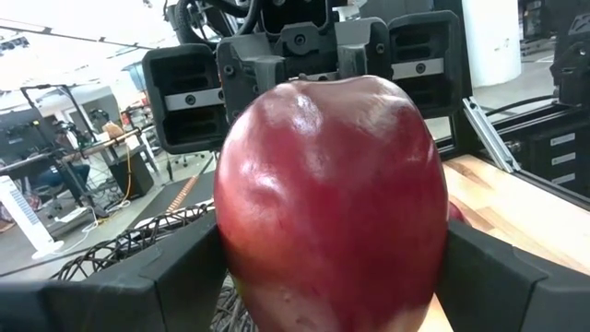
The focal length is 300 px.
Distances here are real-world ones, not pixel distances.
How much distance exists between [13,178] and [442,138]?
405.3 cm

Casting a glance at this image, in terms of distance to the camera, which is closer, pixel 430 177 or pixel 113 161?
pixel 430 177

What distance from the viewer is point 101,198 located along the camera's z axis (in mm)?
3552

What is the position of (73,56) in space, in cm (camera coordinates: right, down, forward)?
(-296.3, -147.6, 389.4)

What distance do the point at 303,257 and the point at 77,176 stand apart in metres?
4.245

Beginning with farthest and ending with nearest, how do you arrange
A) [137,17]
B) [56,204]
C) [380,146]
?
[137,17] → [56,204] → [380,146]

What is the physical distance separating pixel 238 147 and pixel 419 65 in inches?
5.73

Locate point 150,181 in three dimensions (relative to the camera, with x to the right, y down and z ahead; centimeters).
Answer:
(-191.3, 16.4, 386.6)

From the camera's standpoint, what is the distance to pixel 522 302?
0.061 metres

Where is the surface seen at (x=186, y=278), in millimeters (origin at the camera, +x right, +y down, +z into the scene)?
(-26, 26, 70)

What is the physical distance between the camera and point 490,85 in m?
3.536

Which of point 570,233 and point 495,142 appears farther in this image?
point 495,142

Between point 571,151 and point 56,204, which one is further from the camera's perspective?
point 56,204

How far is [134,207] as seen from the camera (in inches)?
134.29

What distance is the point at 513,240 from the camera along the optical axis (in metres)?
0.332

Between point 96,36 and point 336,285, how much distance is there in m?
4.761

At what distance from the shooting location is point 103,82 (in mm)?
4132

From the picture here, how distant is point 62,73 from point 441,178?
16.538ft

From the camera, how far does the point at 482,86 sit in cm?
359.0

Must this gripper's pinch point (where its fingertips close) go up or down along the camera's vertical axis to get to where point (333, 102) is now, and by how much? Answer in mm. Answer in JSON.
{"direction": "up", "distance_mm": 36}

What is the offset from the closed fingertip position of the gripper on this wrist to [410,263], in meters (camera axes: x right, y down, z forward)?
(0.019, 0.006, -0.032)

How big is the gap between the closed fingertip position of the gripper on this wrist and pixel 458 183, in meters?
0.444

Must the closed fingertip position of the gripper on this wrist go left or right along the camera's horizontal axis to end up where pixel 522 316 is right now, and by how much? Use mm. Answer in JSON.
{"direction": "right", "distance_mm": 37}

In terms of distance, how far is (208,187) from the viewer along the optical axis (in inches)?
130.97

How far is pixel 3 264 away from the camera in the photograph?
120.23 inches

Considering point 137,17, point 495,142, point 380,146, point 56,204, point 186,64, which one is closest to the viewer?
point 380,146
